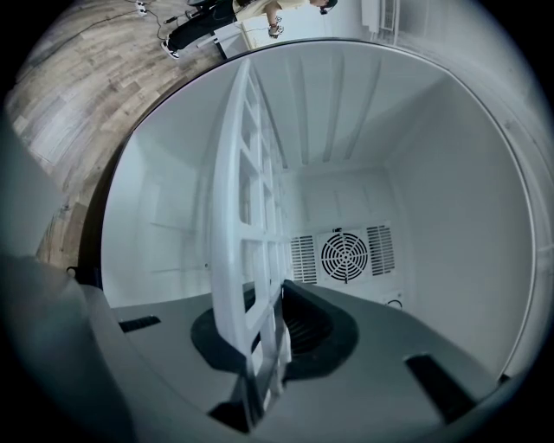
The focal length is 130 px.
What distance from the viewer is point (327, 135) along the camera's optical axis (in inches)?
6.28

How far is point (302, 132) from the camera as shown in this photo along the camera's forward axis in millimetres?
155

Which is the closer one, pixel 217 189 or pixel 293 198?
pixel 217 189

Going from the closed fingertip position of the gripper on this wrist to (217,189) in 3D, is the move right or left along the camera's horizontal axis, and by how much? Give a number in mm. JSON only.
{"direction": "left", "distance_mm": 17}

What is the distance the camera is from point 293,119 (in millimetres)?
134

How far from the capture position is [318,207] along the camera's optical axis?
0.762 feet

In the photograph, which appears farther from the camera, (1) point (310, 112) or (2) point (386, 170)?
(2) point (386, 170)

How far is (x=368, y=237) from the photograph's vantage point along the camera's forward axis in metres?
0.204

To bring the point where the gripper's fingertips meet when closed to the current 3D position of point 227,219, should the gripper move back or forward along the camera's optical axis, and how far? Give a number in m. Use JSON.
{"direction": "back", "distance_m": 0.058}

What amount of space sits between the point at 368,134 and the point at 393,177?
0.371ft

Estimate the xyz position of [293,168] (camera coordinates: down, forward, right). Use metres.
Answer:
(-0.097, 0.236, 0.027)

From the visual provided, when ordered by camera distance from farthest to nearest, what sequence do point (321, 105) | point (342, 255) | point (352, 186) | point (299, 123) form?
point (352, 186), point (342, 255), point (299, 123), point (321, 105)

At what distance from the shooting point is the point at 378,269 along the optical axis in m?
0.190

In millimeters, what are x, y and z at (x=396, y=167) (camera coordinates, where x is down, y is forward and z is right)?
(-98, 186, 220)

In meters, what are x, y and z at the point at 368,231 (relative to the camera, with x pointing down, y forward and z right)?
(0.022, 0.206, 0.159)

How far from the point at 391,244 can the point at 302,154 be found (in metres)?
0.226

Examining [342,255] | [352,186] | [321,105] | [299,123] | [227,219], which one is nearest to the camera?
[227,219]

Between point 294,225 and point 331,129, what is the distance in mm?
165

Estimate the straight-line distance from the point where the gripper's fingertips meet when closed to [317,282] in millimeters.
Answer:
139

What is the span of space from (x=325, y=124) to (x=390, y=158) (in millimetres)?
160

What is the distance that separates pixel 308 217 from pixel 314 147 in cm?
11.9

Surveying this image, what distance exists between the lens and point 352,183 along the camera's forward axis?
22.4 cm

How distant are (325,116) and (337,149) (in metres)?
0.071

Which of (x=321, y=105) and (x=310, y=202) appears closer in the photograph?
(x=321, y=105)

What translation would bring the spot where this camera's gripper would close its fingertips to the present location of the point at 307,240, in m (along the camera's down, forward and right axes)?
(-0.015, 0.121, 0.058)

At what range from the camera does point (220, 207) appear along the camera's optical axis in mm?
48

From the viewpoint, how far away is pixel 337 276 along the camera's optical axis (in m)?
0.198
